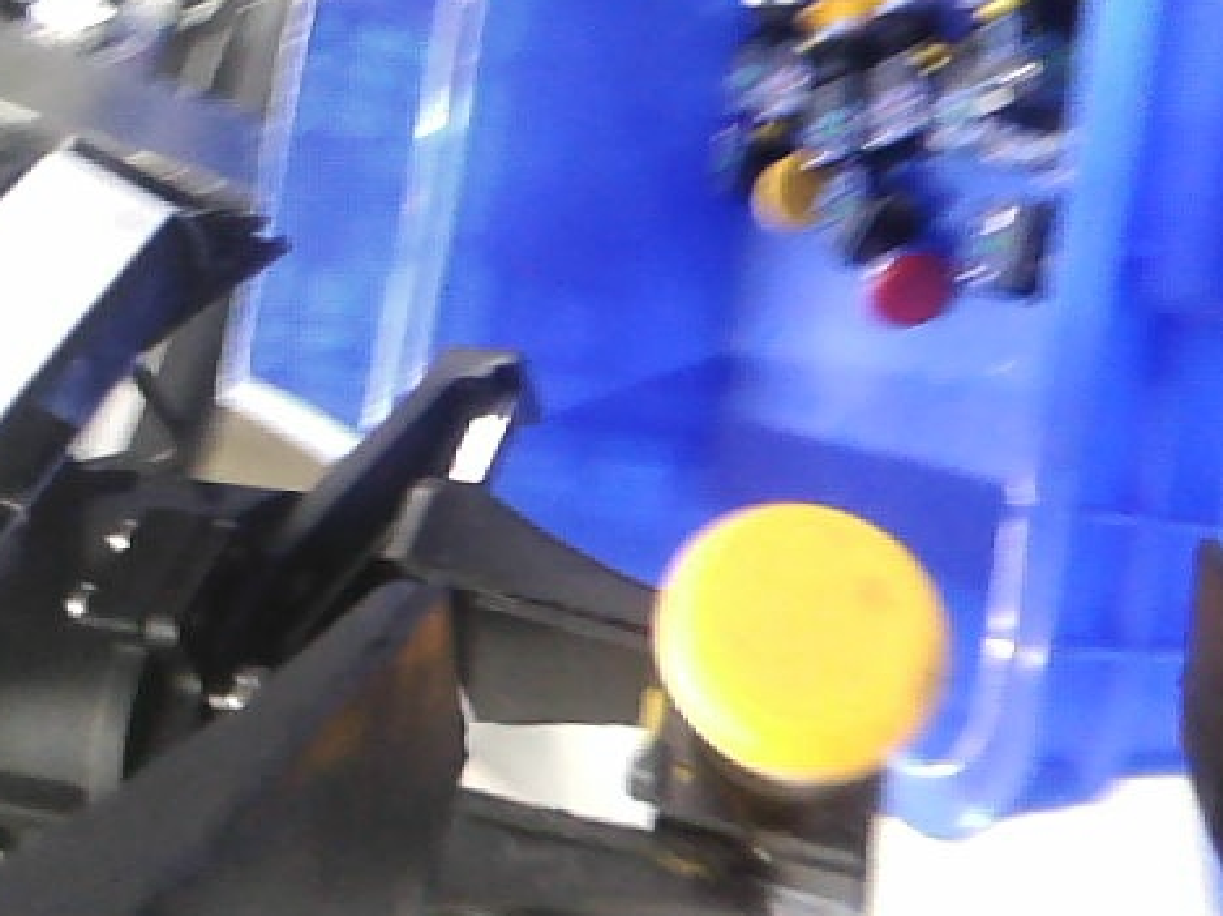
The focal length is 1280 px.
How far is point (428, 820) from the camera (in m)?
0.107
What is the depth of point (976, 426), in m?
0.504
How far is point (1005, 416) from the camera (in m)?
0.490
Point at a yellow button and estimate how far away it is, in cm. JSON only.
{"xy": [799, 627], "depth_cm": 16.4}
